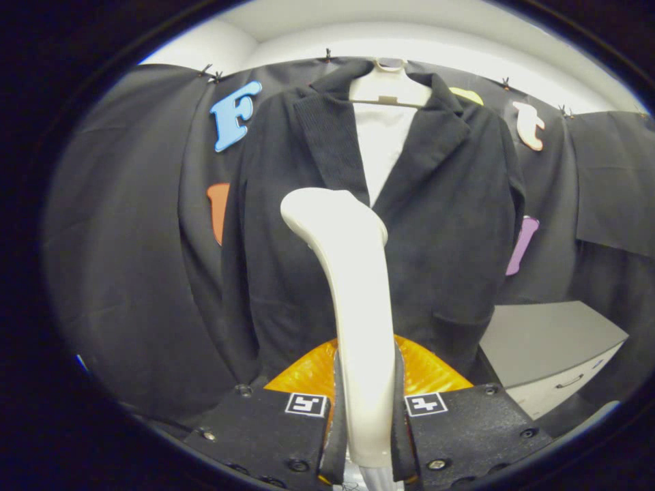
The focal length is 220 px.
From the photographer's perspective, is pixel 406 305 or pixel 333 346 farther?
pixel 406 305

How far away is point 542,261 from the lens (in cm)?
64.2

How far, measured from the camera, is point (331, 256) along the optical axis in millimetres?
119

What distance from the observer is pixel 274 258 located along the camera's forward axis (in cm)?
25.4

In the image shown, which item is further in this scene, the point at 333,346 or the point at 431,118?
the point at 431,118

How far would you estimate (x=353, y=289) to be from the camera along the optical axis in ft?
0.361

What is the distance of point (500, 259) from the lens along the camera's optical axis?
8.57 inches

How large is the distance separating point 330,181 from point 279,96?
19.2 cm

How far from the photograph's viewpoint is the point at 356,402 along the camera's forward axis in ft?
0.265

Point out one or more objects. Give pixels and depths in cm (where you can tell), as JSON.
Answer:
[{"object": "black wool jacket", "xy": [447, 225], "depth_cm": 22.4}, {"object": "white hanger", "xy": [387, 88]}, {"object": "grey cabinet", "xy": [547, 348]}]

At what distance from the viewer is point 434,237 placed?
0.745 feet

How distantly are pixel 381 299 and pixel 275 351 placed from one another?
0.235 m

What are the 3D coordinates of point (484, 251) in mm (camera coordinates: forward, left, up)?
(220, -190, -9)

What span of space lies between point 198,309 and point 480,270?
3.331 feet

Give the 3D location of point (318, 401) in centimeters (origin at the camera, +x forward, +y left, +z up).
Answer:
(6.2, 0.7, -6.7)

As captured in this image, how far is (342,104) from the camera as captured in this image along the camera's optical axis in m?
0.222

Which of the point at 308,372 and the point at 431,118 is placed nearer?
the point at 308,372

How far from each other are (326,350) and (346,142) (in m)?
0.240
